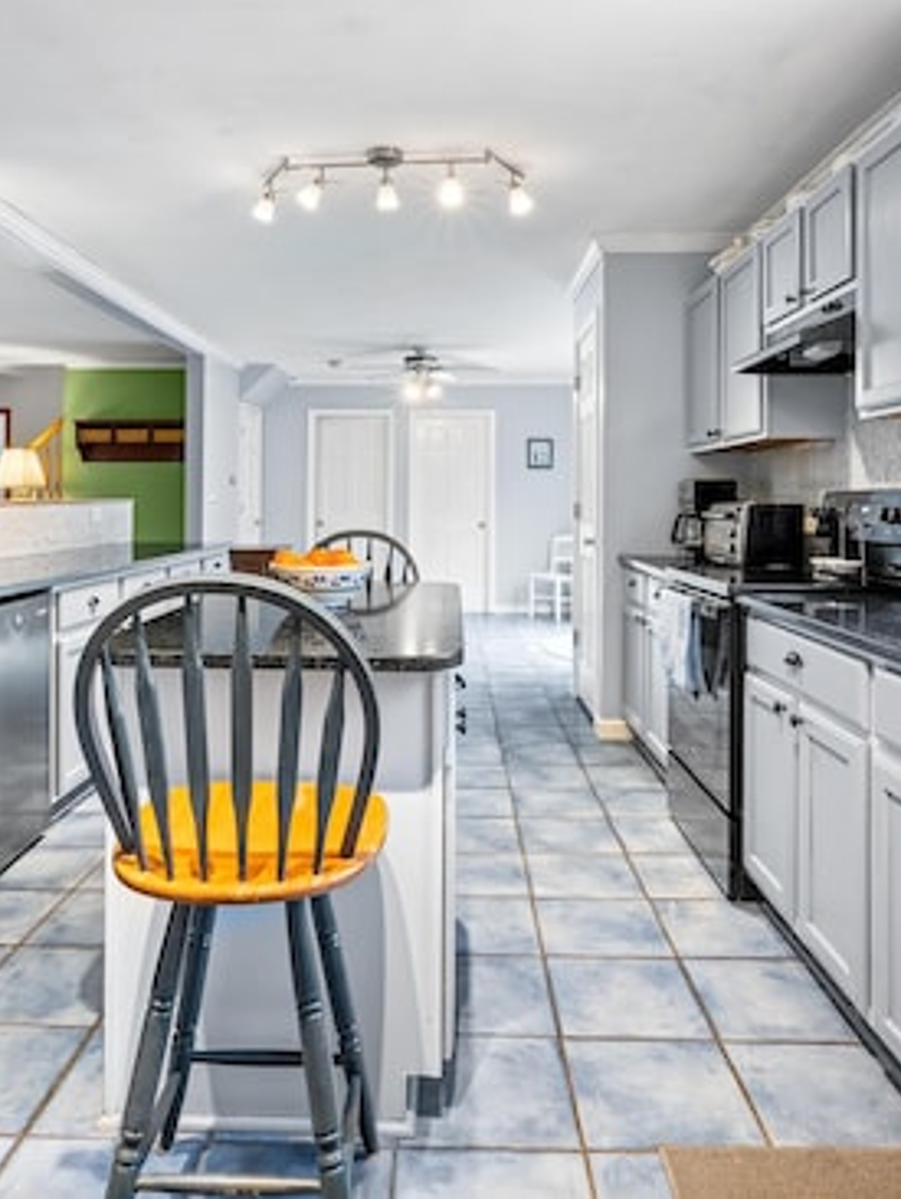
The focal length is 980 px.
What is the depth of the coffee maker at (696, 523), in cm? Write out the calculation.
Edge pixels: (702, 477), (702, 556)
Actual span ≈ 35.5 cm
Span in the image = 556 − 477 = 79 px
Distance from the camera = focal length × actual span ÷ span in the image = 980 × 35.5 ÷ 79 = 440.4 cm
